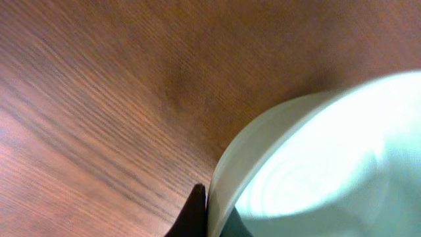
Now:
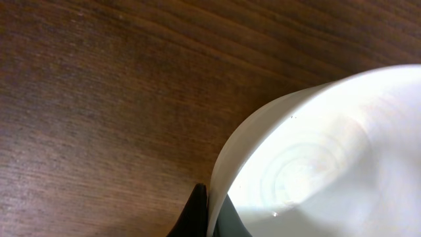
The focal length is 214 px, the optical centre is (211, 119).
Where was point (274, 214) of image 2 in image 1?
out of view
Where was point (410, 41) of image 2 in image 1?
out of view
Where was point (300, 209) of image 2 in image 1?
out of view
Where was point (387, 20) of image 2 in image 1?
out of view
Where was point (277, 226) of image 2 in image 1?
out of view
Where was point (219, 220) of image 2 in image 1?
on the gripper
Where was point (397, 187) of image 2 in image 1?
out of view
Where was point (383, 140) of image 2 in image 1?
out of view
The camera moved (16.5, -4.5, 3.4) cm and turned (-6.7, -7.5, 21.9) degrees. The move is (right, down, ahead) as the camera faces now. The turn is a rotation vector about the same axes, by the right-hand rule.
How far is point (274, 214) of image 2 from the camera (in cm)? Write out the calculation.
Same point in image 1: out of view, so can't triangulate
Depth by eye: about 12.2 cm
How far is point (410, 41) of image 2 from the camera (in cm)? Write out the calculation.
Same point in image 1: out of view, so can't triangulate
Depth by eye: about 10.5 cm
